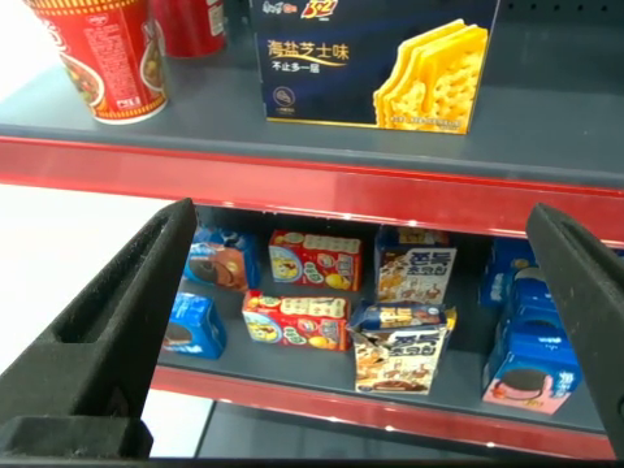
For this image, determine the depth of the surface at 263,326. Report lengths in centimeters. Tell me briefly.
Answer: Roughly 65.4 centimeters from the viewpoint.
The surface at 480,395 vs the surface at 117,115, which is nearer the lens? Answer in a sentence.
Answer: The closer one is the surface at 117,115.
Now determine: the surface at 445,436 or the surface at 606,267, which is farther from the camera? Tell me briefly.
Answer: The surface at 445,436, I'd say.
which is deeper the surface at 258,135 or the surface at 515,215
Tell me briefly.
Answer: Looks like the surface at 258,135.
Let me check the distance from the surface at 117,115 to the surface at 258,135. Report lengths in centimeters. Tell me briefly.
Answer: About 14.0 centimeters.
